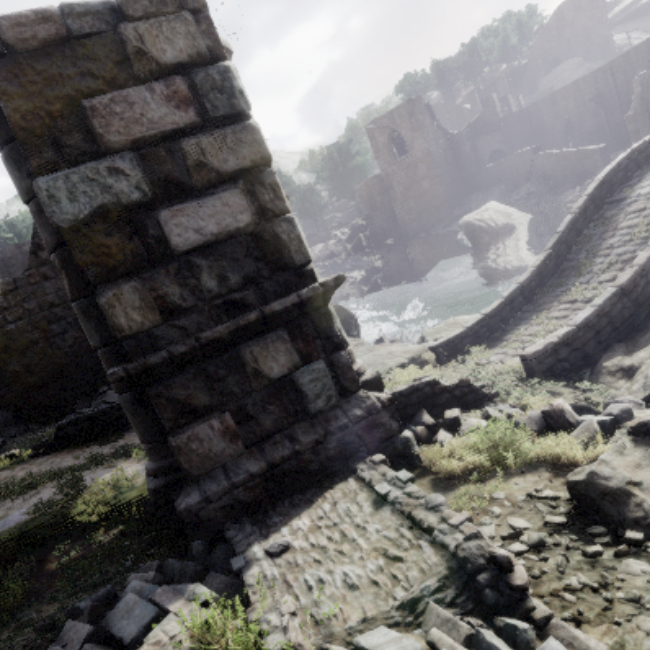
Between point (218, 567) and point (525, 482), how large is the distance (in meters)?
3.67

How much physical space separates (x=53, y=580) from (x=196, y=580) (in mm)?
2321

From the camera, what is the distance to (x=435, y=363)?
14.3 meters

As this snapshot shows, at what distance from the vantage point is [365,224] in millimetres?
62848

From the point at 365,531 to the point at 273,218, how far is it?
390 cm

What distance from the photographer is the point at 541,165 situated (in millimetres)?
41235

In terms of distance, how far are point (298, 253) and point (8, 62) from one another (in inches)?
141

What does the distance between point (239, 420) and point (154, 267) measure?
2100 mm

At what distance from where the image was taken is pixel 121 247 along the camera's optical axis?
602 centimetres

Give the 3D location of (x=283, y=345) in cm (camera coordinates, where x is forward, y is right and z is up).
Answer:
(664, -52, -28)

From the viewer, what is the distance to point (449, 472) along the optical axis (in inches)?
255

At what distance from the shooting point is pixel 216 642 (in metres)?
4.00

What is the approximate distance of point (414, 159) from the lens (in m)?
50.3

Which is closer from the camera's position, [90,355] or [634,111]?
[90,355]

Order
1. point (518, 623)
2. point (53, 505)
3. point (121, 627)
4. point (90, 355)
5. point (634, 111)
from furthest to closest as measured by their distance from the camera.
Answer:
point (634, 111)
point (90, 355)
point (53, 505)
point (121, 627)
point (518, 623)

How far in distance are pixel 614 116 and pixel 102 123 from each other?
49.1 meters

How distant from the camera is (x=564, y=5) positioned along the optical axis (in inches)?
2978

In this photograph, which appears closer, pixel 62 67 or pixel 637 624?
pixel 637 624

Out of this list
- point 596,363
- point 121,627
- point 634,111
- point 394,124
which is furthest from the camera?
point 394,124

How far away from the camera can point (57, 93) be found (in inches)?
231

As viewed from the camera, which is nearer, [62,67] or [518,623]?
[518,623]

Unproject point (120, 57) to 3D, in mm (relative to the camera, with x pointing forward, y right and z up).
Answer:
(6093, -2258, 2932)

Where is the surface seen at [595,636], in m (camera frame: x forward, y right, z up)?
(3.65, 2.00, -2.31)
